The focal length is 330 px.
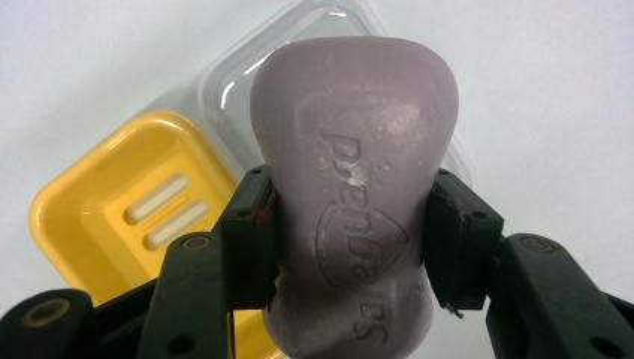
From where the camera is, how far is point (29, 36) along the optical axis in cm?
17.4

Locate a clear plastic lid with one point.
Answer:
[232,83]

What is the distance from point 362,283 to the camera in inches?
2.95

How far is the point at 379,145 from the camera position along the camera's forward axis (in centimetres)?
6.9

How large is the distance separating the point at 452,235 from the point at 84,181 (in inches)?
6.44

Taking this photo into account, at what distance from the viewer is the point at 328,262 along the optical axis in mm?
75

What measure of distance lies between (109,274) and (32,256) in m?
0.067

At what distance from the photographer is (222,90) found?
0.567ft

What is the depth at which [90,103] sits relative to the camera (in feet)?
0.579

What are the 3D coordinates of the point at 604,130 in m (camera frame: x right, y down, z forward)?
(0.152, -0.026, 0.170)

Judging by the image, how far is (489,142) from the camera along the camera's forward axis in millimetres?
173

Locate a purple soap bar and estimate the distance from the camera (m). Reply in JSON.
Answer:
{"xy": [352, 186], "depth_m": 0.072}

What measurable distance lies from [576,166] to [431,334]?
123 mm

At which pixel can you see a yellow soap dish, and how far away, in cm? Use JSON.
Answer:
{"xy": [112, 210], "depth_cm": 17.4}

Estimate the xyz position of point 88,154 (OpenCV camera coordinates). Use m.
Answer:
(-0.105, -0.011, 0.148)

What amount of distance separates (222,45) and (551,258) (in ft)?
0.548

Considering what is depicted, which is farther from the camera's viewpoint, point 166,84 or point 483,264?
point 166,84

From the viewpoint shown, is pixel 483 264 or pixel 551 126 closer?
pixel 483 264

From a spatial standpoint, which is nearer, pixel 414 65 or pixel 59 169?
pixel 414 65

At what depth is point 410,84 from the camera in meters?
0.068
